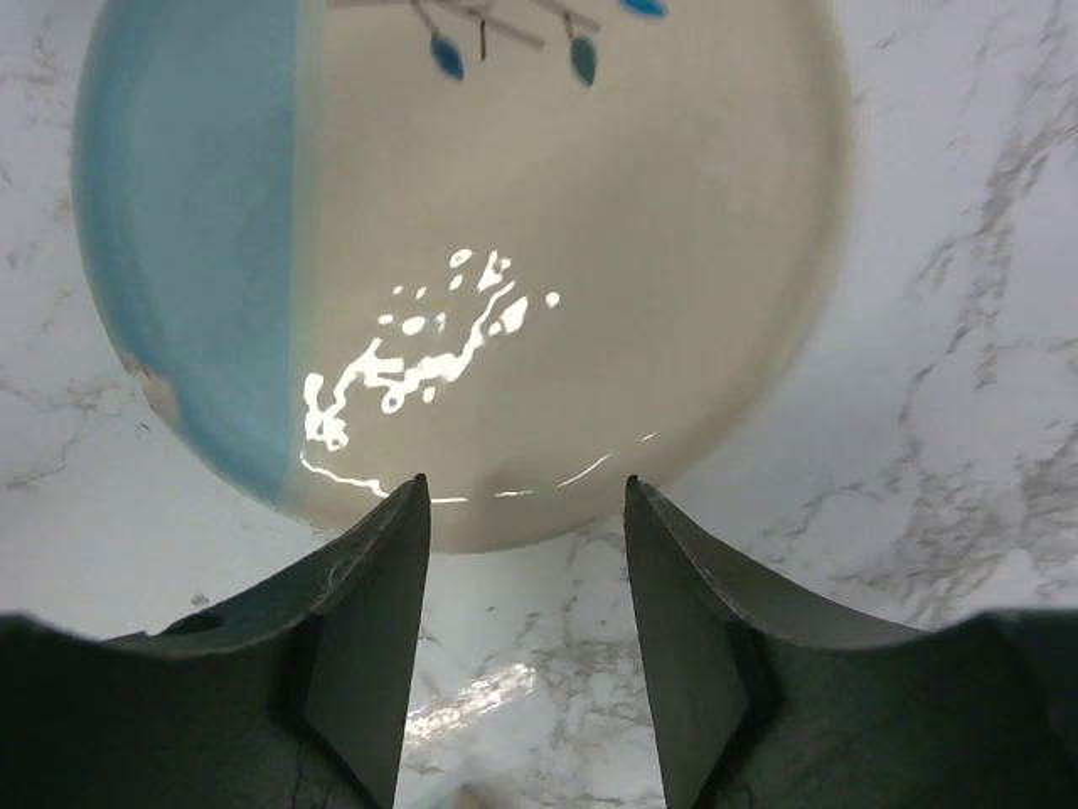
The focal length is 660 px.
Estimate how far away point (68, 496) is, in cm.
20.3
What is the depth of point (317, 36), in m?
0.186
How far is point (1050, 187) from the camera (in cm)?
16.6
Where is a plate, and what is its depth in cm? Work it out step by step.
Pixel: (502, 248)
Endpoints: (88, 275), (831, 275)
Span in pixels = 831 − 88 = 743 px
Physical span ≈ 20.8 cm
Distance from the camera = focal length × physical span / span in pixels = 660 × 20.8 / 743 = 18.5 cm
